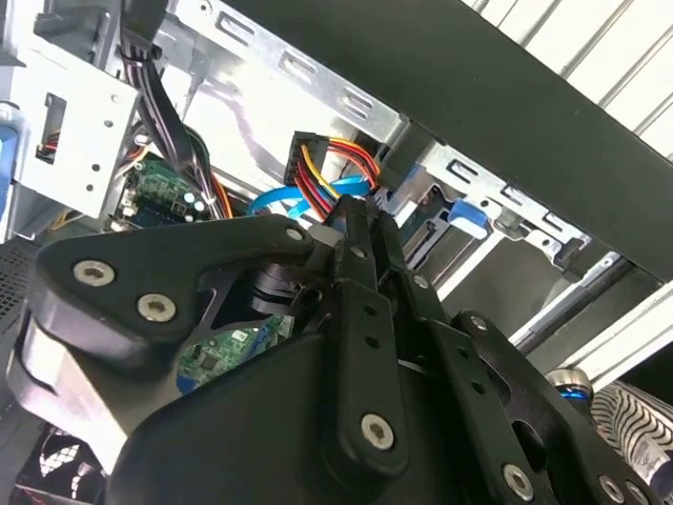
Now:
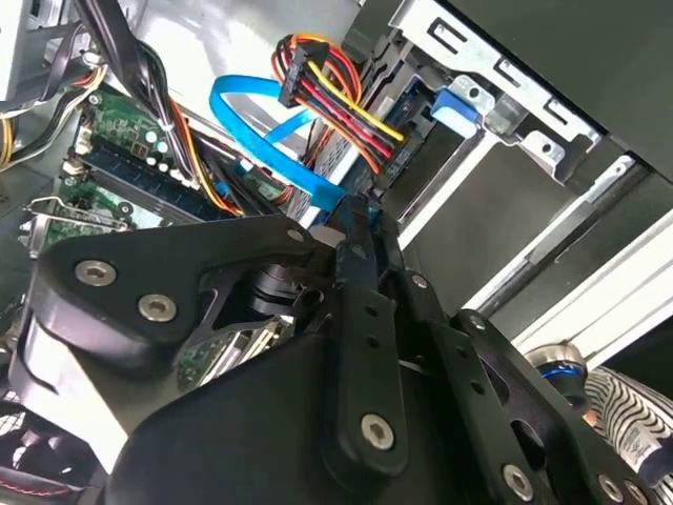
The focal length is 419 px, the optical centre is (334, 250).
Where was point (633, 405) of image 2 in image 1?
[641, 418]
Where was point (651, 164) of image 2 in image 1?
[633, 262]
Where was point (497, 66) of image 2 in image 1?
[504, 191]
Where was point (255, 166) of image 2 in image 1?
hidden
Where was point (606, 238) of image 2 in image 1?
[598, 316]
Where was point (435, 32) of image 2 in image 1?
[452, 168]
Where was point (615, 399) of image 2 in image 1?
[623, 411]
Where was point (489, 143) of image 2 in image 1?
[497, 238]
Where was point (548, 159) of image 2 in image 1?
[548, 250]
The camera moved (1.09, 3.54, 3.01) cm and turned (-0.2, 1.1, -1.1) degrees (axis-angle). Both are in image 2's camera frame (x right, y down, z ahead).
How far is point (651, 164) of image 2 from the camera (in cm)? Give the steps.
In image 1: (633, 262)
Lens distortion: small
With the camera's turn undone = (633, 262) rotated by (0.2, -1.1, 1.1) degrees = (621, 266)
Disparity in y = 266 - 164 = 102 px
Pixels from centre = 266 - 250 = 16 px
Depth = (focal length * move down - pixels from centre * move ahead) / disparity = (419 * 3.54 - 16 * 3.01) / 102 = (1483.26 - 48.16) / 102 = 1435.1 / 102 = 14.1 cm
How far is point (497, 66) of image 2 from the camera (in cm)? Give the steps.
In image 1: (504, 191)
Lens distortion: small
With the camera's turn undone = (504, 191) rotated by (0.2, -1.1, 1.1) degrees = (496, 193)
Disparity in y = 193 - 66 = 127 px
Pixels from centre = 193 - 250 = -57 px
Depth = (focal length * move down - pixels from centre * move ahead) / disparity = (419 * 3.54 - (-57) * 3.01) / 127 = (1483.26 - (-171.57)) / 127 = 1654.83 / 127 = 13.0 cm
